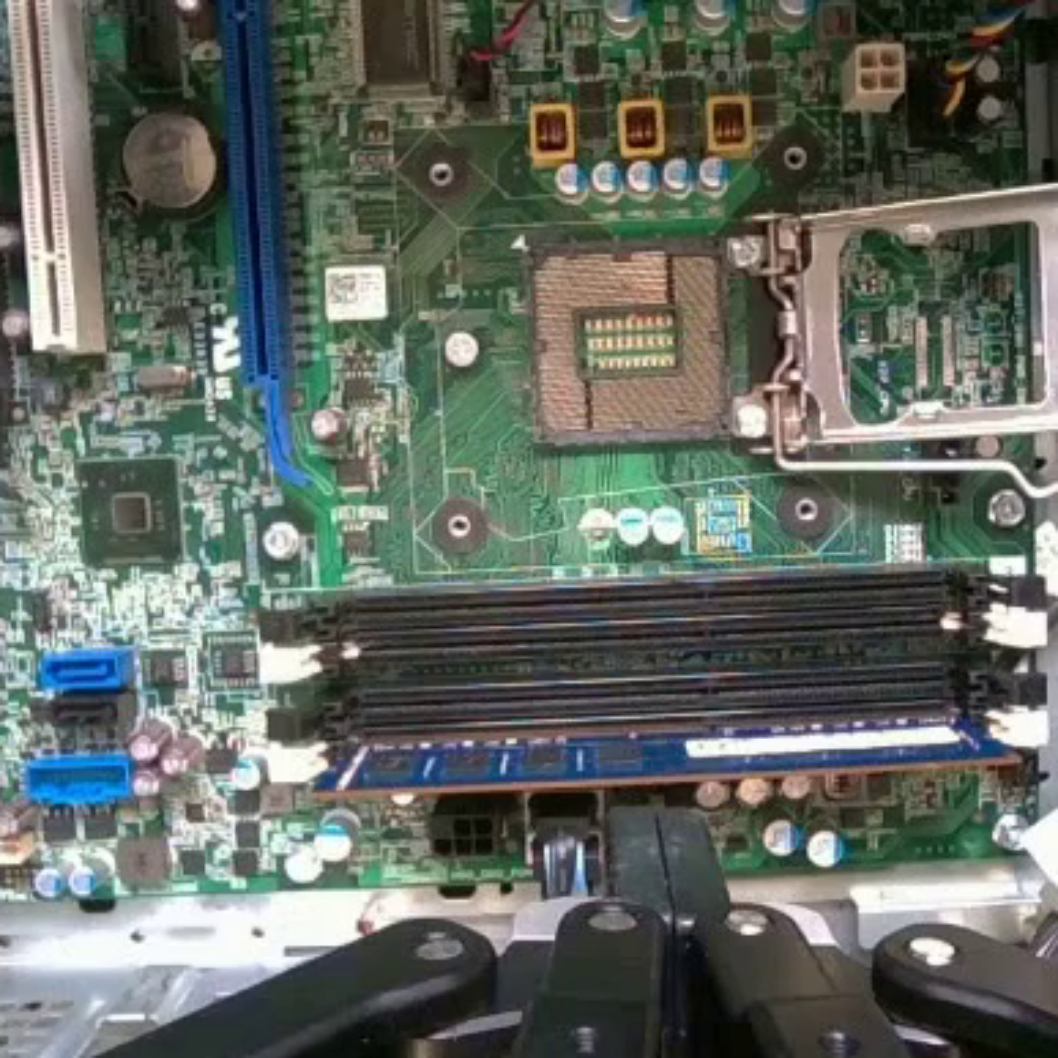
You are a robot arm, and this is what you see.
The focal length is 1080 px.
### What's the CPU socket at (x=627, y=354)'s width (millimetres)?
41 mm

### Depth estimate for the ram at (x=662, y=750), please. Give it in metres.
0.218 m

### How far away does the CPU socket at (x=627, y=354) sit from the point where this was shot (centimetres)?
23.2 cm

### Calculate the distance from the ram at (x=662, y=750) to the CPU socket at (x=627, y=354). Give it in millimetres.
83 mm

